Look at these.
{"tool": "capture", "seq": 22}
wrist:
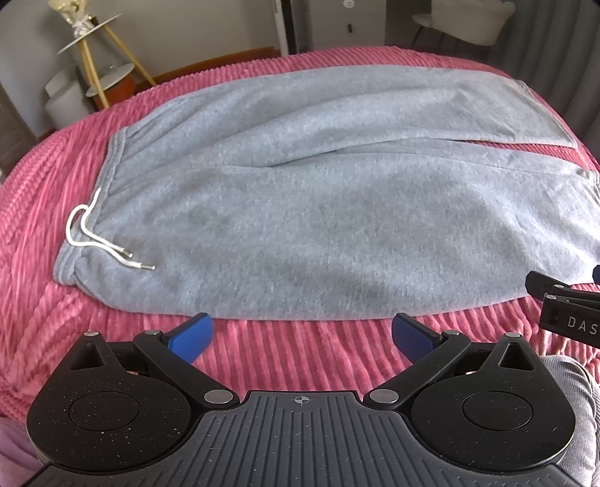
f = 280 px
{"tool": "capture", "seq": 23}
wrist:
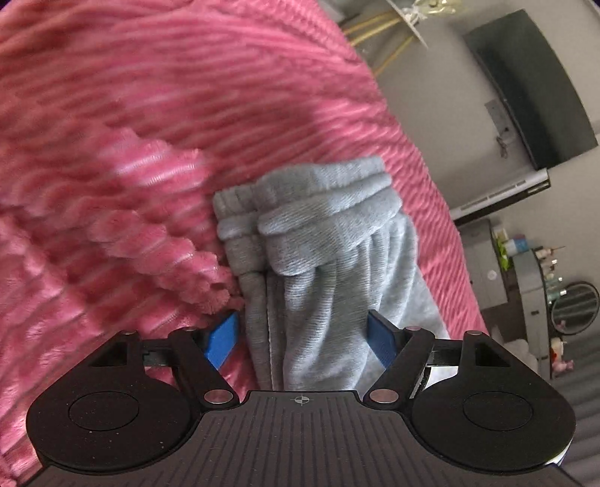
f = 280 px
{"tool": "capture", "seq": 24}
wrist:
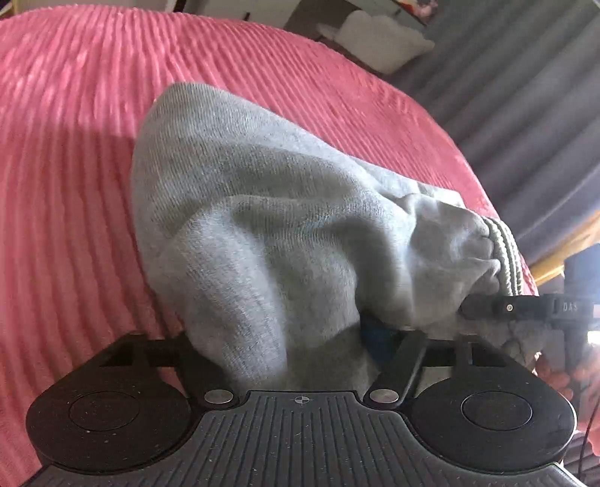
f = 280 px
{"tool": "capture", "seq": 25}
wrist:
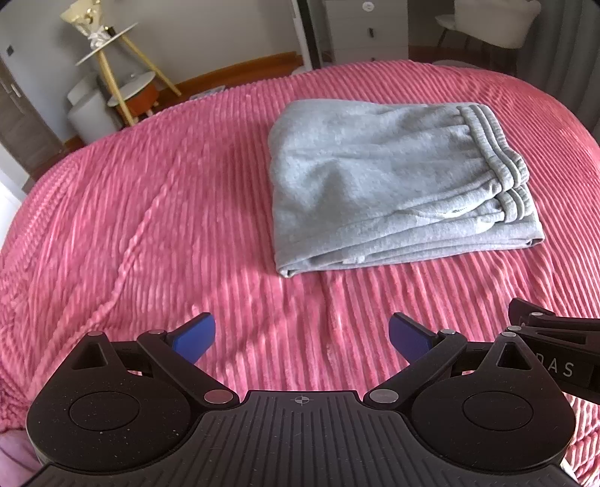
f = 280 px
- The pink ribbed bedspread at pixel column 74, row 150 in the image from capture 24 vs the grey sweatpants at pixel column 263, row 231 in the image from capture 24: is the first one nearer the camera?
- No.
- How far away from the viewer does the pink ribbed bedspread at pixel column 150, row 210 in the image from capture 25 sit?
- That's 41.6 centimetres.
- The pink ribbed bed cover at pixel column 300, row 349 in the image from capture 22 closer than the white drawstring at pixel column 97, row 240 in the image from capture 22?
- Yes.
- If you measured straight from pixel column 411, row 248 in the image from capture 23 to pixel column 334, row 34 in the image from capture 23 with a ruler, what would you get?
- It comes to 42.4 centimetres.
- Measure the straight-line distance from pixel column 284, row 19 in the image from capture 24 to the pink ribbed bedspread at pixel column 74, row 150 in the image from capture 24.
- The distance is about 135.5 centimetres.
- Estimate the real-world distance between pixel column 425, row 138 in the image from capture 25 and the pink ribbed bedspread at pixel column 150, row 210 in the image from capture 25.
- I'd say 42.3 centimetres.
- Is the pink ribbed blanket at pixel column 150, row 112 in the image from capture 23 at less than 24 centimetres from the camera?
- Yes.
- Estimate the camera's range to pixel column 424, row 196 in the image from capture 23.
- 42.8 centimetres or so.
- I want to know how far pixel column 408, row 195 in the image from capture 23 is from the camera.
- 36.9 centimetres from the camera.
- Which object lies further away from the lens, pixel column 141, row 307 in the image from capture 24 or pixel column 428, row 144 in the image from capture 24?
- Pixel column 428, row 144 in the image from capture 24.
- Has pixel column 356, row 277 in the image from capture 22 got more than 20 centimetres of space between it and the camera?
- Yes.
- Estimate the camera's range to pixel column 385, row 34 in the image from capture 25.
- I'd say 106.5 centimetres.
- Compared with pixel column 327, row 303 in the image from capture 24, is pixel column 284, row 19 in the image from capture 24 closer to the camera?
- No.
